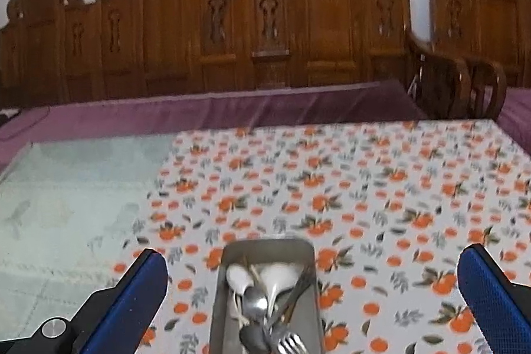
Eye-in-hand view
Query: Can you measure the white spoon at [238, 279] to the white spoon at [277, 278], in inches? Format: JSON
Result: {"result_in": 2.1}
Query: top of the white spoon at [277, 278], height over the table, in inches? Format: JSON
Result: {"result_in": 0.8}
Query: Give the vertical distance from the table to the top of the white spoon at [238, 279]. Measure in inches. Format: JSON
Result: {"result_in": 1.3}
